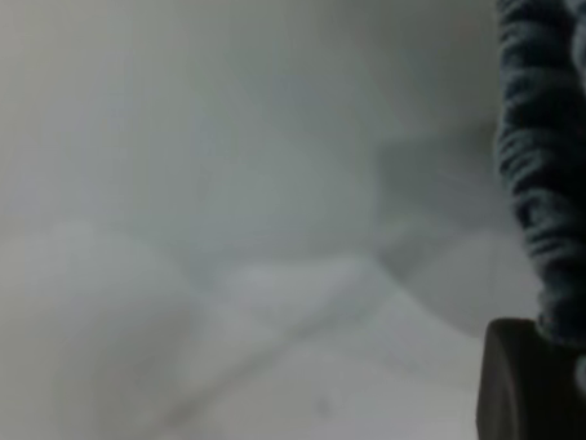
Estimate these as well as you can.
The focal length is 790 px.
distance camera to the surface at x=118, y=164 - 16.9 centimetres
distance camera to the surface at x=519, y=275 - 20.2 centimetres
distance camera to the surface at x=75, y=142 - 16.5 centimetres
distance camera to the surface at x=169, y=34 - 15.6 centimetres
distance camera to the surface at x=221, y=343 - 19.9 centimetres
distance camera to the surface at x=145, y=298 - 18.8 centimetres
